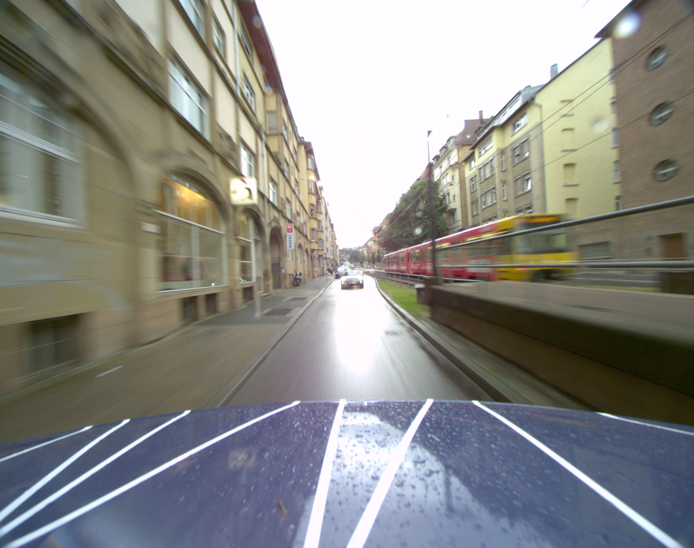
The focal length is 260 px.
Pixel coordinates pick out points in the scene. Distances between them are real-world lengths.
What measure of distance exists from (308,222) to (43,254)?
1116 inches

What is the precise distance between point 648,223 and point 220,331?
24096 mm

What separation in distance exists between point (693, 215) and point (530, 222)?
38.4 ft

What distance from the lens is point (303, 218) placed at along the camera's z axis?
2788 centimetres

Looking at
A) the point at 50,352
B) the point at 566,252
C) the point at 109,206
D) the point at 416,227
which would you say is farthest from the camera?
the point at 416,227

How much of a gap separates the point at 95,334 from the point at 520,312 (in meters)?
6.78

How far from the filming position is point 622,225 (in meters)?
17.6

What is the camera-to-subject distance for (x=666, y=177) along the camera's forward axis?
17033mm

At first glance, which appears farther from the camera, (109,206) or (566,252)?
(566,252)

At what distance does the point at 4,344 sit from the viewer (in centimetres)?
319

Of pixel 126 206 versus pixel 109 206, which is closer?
pixel 109 206

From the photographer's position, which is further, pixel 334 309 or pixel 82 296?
pixel 334 309

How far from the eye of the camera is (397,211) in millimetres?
42470

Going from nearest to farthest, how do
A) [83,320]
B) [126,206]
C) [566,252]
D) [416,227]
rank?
[83,320] < [126,206] < [566,252] < [416,227]

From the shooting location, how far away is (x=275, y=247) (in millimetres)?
18485

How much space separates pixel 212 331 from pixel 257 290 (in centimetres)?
598

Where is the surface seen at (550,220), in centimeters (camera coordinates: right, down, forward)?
(817, -215, 1051)

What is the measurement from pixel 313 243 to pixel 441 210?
21988 millimetres

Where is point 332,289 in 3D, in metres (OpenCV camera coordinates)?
(-1.11, 1.16, 19.84)

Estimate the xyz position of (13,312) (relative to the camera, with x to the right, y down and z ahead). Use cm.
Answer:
(-430, 50, 327)

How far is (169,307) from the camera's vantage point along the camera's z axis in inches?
245

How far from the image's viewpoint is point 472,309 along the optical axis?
418 cm

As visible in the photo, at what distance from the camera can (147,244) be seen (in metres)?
5.35
